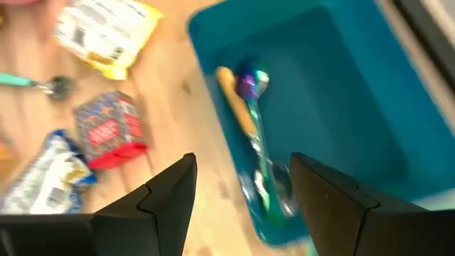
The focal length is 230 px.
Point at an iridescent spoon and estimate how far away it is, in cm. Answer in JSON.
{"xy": [272, 180], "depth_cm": 25.6}
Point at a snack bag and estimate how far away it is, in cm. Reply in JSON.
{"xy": [43, 193], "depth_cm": 29.0}
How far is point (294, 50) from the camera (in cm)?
29.7
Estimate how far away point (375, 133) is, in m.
0.262
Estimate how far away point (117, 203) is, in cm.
6.3
